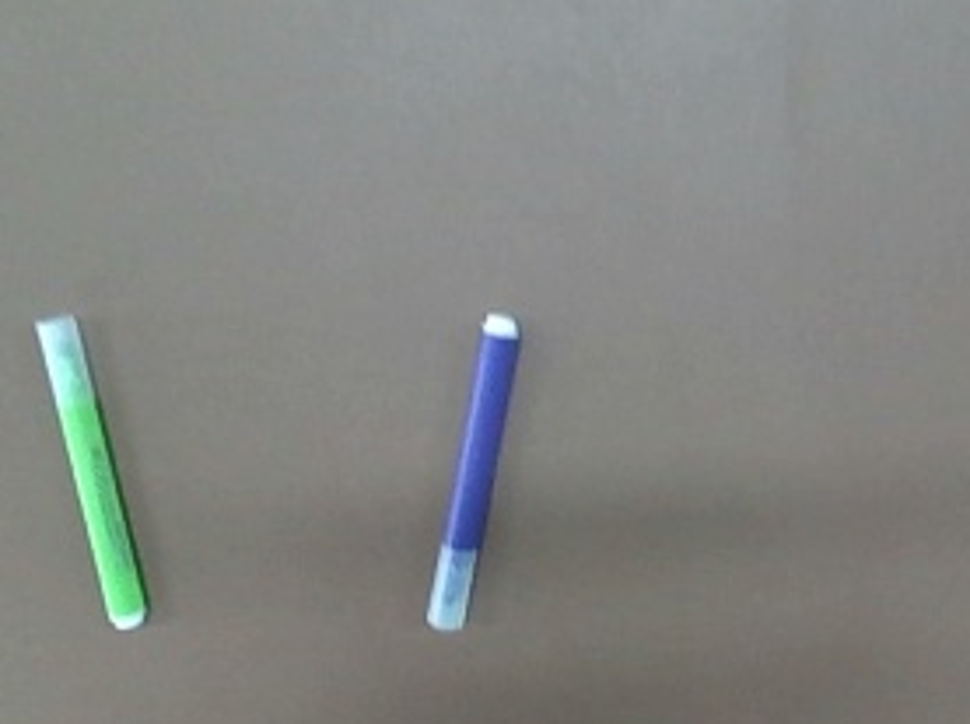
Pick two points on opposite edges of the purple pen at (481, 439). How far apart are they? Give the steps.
Physical span: about 13.2 cm
Edges: (444, 630), (506, 315)
Apparent span = sqrt((506 - 444)^2 + (630 - 315)^2) = 321 px
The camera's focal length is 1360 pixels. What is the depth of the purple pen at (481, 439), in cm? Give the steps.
Depth = focal length * physical span / apparent span = 1360 * 13.2 / 321 = 55.9 cm
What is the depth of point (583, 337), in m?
0.536
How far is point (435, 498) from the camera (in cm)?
55.4
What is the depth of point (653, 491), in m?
0.550
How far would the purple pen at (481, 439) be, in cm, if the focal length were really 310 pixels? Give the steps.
Depth = focal length * physical span / apparent span = 310 * 13.2 / 321 = 12.7 cm
